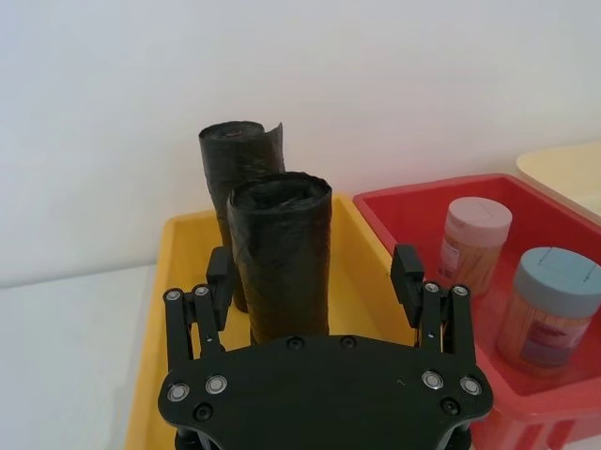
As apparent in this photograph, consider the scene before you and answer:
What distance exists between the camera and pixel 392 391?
99mm

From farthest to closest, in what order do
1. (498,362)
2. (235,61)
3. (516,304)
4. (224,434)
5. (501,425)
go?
1. (235,61)
2. (498,362)
3. (516,304)
4. (501,425)
5. (224,434)

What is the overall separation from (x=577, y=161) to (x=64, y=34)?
565 mm

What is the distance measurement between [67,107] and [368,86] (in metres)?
0.271

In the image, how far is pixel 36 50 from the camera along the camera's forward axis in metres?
0.281

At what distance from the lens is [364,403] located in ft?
0.315

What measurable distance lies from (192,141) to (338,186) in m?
0.161

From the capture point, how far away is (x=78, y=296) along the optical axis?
371mm

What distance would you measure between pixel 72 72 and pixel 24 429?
0.885 feet

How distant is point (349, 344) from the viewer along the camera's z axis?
0.380 feet

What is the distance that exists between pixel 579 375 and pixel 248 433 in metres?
0.291

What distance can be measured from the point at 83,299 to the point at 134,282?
0.164ft

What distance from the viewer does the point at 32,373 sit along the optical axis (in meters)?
0.297

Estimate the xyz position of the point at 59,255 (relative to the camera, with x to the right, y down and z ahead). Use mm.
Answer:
(-249, 31, 381)

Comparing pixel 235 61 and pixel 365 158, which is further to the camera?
pixel 365 158

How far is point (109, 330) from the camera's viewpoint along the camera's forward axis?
13.20 inches

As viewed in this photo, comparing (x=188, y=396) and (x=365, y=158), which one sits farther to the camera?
(x=365, y=158)

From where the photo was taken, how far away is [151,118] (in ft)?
1.076

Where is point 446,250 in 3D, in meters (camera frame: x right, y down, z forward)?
(0.133, 0.022, 0.334)

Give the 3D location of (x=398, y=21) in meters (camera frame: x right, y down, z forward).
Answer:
(0.092, -0.189, 0.338)

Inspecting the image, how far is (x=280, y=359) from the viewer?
0.109 meters

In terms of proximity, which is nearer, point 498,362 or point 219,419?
point 219,419

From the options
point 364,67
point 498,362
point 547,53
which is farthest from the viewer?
point 547,53
